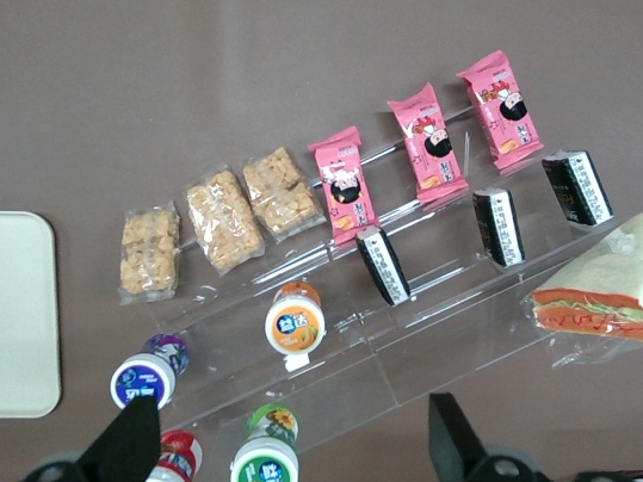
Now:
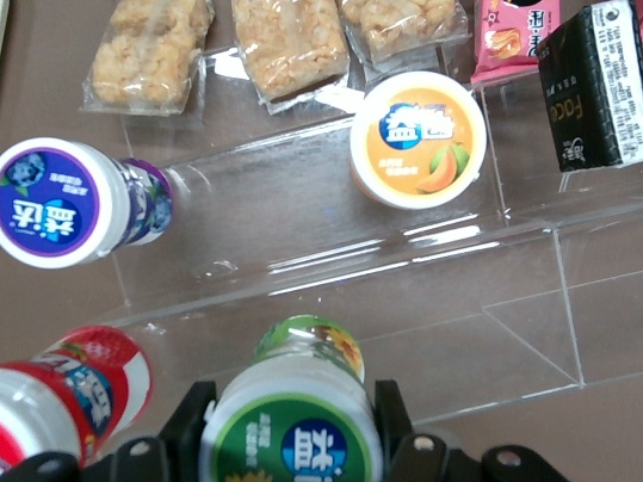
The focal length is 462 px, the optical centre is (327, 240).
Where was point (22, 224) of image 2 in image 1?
[130, 399]
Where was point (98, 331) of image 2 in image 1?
[174, 434]
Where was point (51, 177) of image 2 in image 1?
[140, 377]
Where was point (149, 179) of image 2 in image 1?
[174, 348]
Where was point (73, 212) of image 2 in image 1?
[153, 389]
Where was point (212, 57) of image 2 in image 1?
[184, 246]
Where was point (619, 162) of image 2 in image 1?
[393, 304]
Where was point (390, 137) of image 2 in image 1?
[282, 329]
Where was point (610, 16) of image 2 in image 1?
[373, 242]
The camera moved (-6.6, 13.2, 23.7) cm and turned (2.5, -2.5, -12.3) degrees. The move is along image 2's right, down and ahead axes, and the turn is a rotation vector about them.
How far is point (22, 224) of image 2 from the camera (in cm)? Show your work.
Match in image 1: (130, 399)
Lens distortion: small
Corrected for the turn = (130, 399) rotated by (-2.5, 2.5, 12.3) degrees = (120, 375)
Parallax in y = 375 - 224 = 151 px
Pixels from centre = 375 - 240 = 135 px
Depth = (focal length · move down - pixels from centre · move ahead) / parallax = (462 · 13.2 - 135 · 23.7) / 151 = (6098.4 - 3199.5) / 151 = 2898.9 / 151 = 19.2 cm
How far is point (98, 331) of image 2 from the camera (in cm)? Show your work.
Match in image 1: (174, 434)
Lens distortion: small
Corrected for the turn = (174, 434) rotated by (-2.5, 2.5, 12.3) degrees = (154, 419)
Parallax in y = 419 - 331 = 88 px
Pixels from centre = 419 - 240 = 179 px
Depth = (focal length · move down - pixels from centre · move ahead) / parallax = (462 · 13.2 - 179 · 23.7) / 88 = (6098.4 - 4242.3) / 88 = 1856.1 / 88 = 21.1 cm
